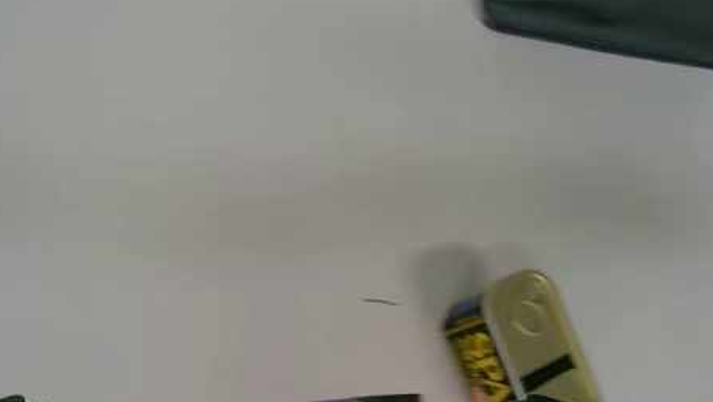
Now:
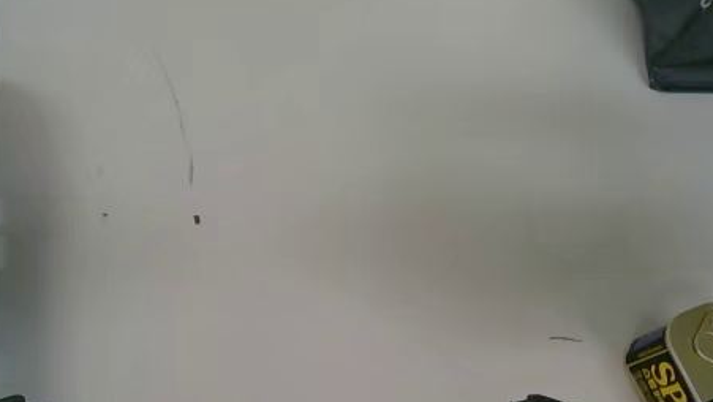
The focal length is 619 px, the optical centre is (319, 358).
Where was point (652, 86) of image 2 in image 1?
[486, 23]
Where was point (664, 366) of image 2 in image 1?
[481, 337]
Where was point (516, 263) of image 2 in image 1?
[330, 212]
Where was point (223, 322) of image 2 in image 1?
out of view
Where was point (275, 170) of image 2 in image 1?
[26, 67]
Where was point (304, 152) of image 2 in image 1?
[67, 48]
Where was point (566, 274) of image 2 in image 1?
[385, 228]
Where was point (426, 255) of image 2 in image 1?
[223, 195]
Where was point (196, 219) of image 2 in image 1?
out of view
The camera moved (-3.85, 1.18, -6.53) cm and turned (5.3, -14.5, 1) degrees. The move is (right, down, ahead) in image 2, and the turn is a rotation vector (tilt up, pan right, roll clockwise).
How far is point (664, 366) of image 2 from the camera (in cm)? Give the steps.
Match in image 1: (481, 337)
Lens distortion: small
Without the rotation = (481, 337) rotated by (-5.3, 14.5, -1) degrees = (665, 391)
Disparity in y = 391 - 366 = 25 px
Pixels from centre = 391 - 358 = 33 px
Depth = (focal length * move down - pixels from centre * move ahead) / disparity = (619 * 1.18 - 33 * (-6.53)) / 25 = (730.42 - (-215.49)) / 25 = 945.91 / 25 = 37.8 cm
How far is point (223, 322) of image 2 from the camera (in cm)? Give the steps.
Match in image 1: out of view, so can't triangulate
Depth ≈ 38.9 cm
